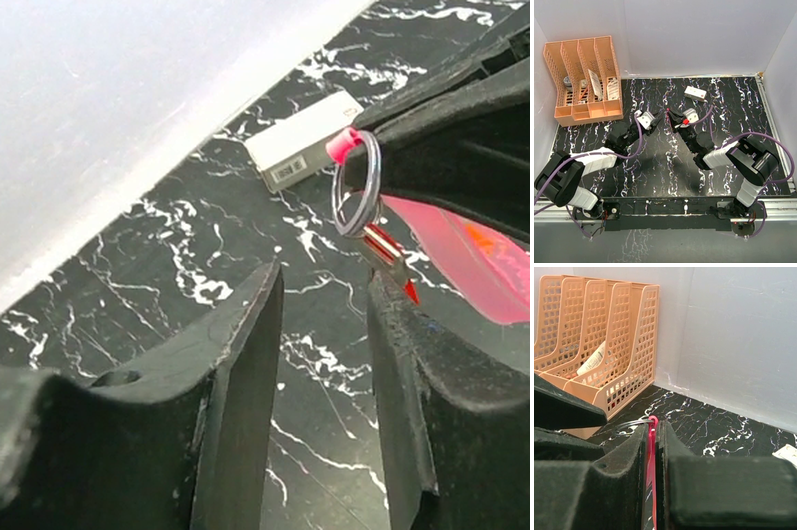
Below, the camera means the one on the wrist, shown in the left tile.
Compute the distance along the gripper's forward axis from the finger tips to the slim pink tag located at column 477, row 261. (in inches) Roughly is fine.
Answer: 1 in.
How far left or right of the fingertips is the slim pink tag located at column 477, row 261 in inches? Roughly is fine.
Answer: Right by 2 in.
